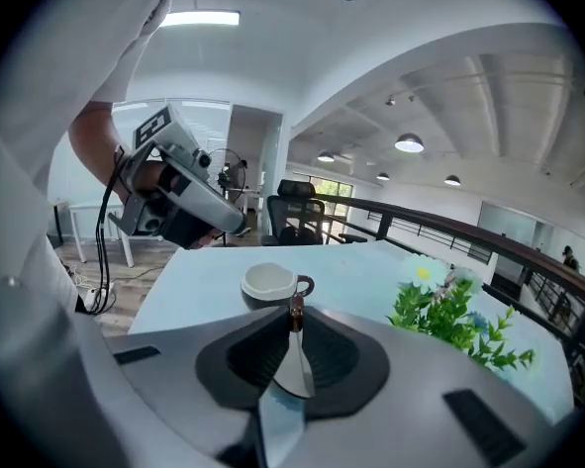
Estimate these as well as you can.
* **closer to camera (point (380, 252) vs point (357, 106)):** Point (380, 252)
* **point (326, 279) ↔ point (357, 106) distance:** 4.27 meters
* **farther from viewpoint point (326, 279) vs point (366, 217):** Point (366, 217)
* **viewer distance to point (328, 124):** 3.88 meters
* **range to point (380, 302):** 0.31 meters
